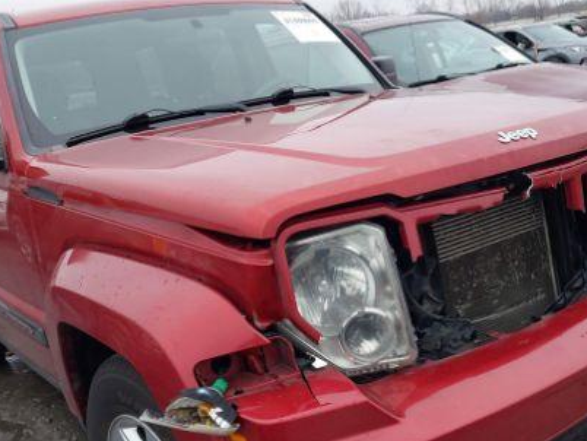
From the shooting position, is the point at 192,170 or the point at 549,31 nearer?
the point at 192,170

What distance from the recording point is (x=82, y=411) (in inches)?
104

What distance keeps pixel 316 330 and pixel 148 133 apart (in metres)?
1.34

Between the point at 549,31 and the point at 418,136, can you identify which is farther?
the point at 549,31

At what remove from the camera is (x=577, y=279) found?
7.64ft

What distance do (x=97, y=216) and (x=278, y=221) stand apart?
31.5 inches

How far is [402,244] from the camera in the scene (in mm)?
1967

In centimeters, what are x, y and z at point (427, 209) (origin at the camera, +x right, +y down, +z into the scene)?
(34, -3, 197)

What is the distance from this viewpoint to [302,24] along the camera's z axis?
12.7ft

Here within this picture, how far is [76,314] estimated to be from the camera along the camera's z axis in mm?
2337

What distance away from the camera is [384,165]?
6.43 ft

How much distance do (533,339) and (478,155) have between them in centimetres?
52

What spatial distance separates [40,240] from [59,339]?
15.8 inches

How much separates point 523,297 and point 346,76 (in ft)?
5.53

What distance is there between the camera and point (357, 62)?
12.6 ft

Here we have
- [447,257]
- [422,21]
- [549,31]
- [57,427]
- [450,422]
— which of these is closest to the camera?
[450,422]

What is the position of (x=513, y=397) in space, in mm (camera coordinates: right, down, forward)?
(535, 432, 1856)

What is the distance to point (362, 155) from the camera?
2056 millimetres

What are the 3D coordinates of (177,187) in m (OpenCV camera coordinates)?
(-0.31, -0.09, 2.09)

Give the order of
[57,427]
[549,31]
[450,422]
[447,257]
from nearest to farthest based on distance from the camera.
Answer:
1. [450,422]
2. [447,257]
3. [57,427]
4. [549,31]

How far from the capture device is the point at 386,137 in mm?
2231

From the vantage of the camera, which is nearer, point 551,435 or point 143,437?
point 551,435

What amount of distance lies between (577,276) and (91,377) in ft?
5.38
